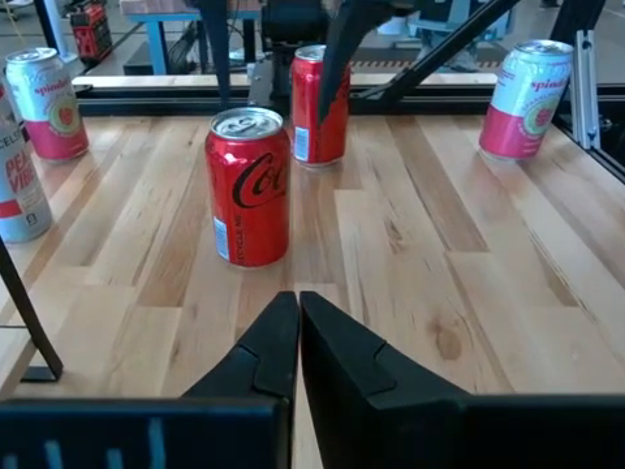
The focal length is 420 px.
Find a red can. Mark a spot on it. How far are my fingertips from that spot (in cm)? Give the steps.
Where the fingertips would meet: at (299, 312), depth: about 11.0 cm
Red can: at (248, 141), depth: about 29.5 cm
Forward = object depth - fingertip depth = 29.5 - 11.0 = 18.5 cm
Right of the fingertips: about -1.9 cm
Down from the fingertips: about -8.7 cm
Distance = sqrt(forward^2 + right^2 + down^2) = sqrt(18.5^2 + (-1.9)^2 + (-8.7)^2) = 20.5 cm
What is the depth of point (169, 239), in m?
0.40
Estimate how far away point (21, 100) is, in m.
0.48
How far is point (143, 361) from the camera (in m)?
0.30
